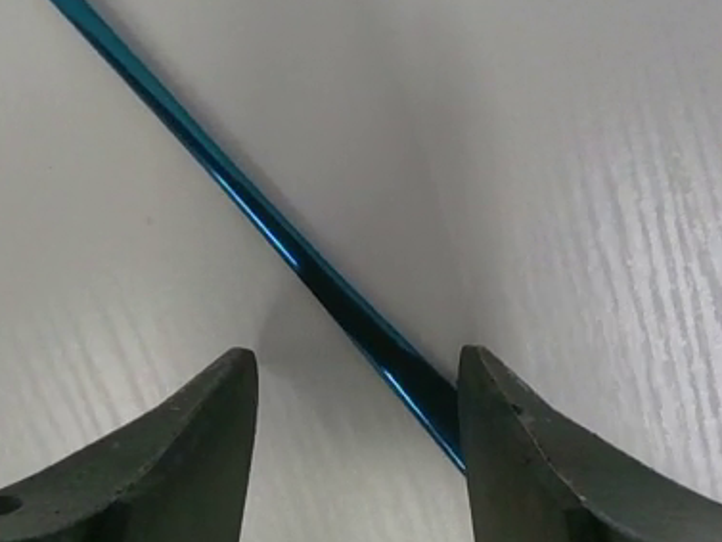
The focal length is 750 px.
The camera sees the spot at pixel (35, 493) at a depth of 7.9cm.
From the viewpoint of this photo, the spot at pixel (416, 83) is 13.8cm away.
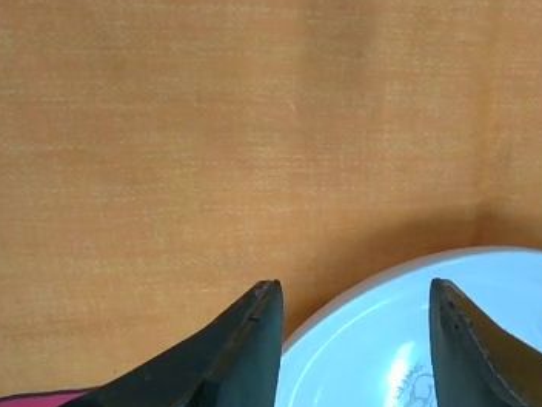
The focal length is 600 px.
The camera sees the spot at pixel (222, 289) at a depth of 23.4cm.
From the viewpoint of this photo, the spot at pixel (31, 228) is 21.4cm away.
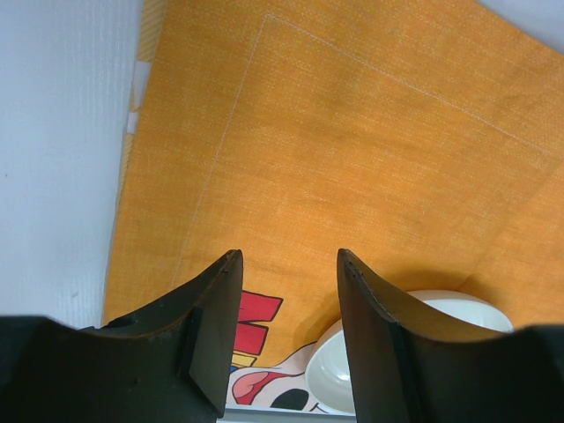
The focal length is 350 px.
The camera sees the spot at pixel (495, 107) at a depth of 21.0cm.
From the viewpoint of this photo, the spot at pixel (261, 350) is 32.8cm away.
